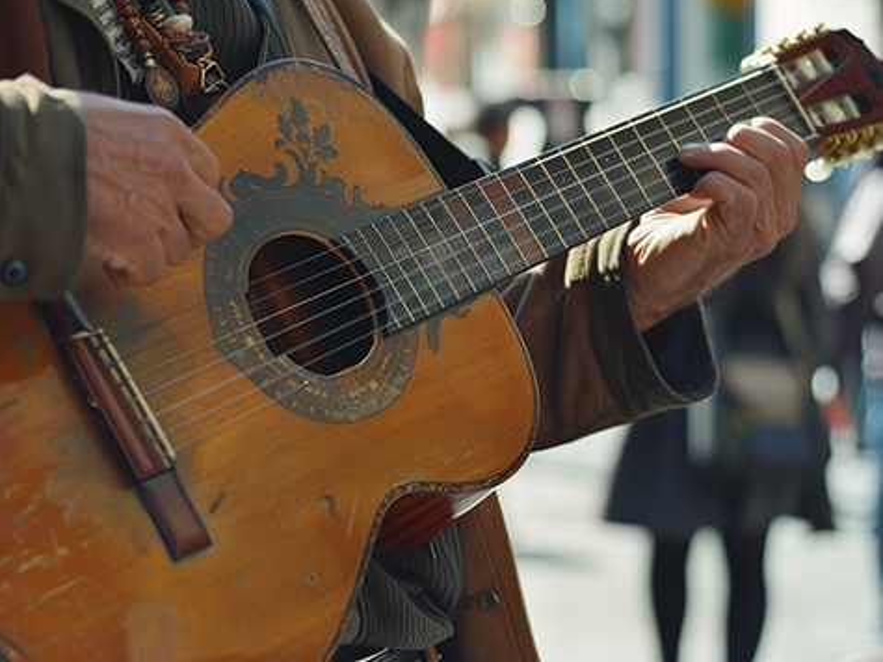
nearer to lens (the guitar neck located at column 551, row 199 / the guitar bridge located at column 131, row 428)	guitar bridge
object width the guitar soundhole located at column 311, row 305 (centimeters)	7.5
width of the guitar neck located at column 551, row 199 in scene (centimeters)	6.4
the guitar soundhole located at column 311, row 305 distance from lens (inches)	37.6
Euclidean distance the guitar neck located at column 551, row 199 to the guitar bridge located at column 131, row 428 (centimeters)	35.8
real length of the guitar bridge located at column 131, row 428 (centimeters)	16.5
